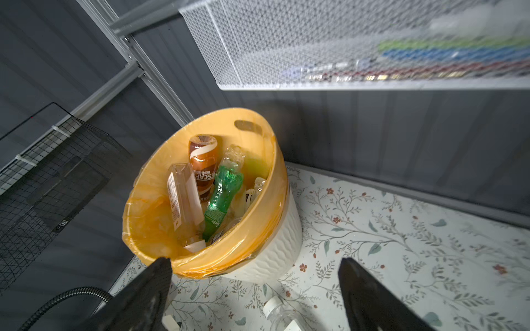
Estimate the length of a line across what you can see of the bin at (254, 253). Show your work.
Actual size ≈ 26.2 cm
Edge pixels: (208, 276), (221, 109)
Size in pixels = sqrt((221 - 208)^2 + (276 - 109)^2) = 168 px
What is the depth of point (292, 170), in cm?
59.0
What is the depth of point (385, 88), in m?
0.173
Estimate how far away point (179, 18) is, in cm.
39.6
